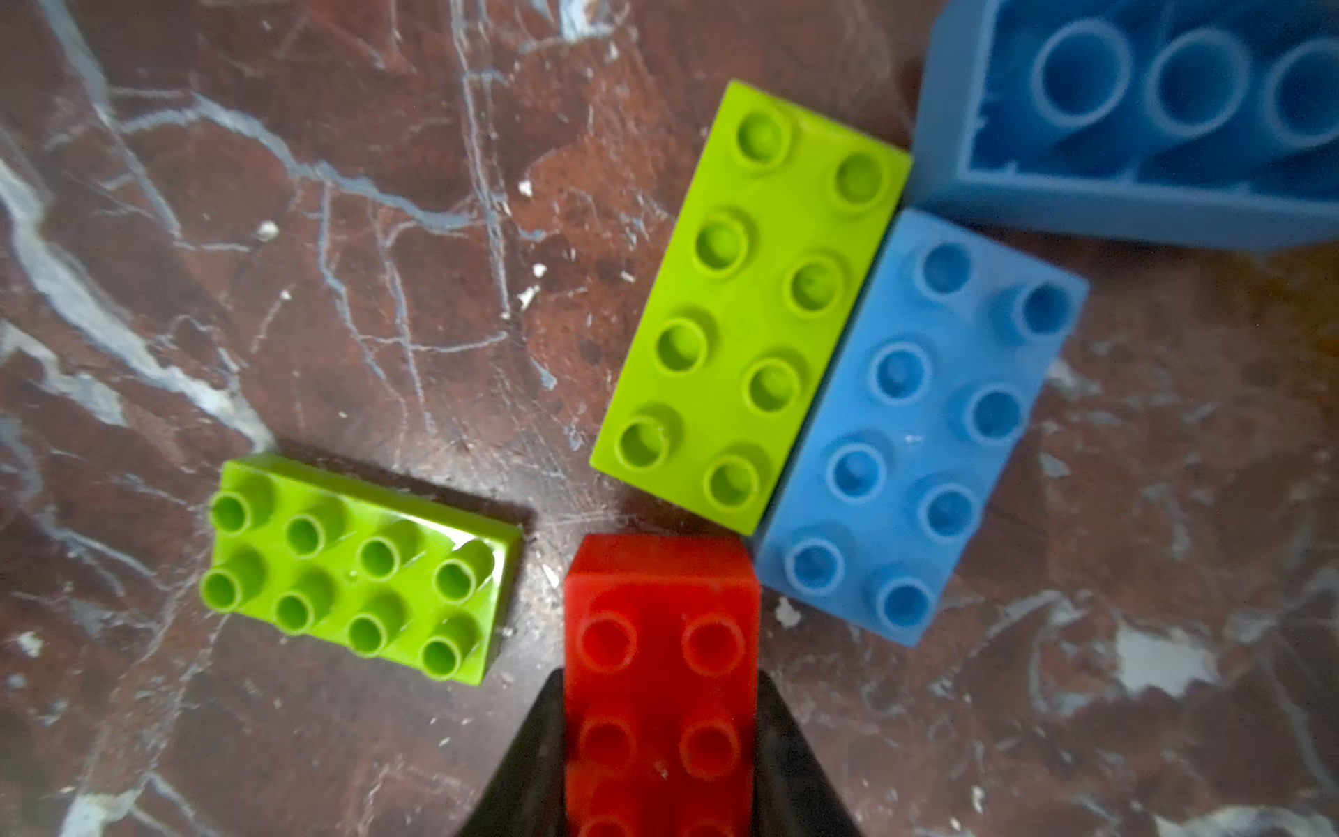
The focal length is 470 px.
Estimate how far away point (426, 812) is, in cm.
11.7
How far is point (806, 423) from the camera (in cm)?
8.2
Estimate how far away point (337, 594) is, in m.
0.101
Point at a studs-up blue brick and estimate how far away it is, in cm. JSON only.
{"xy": [964, 318], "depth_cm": 7.6}
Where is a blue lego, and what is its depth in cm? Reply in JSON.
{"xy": [1141, 120], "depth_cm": 7.0}
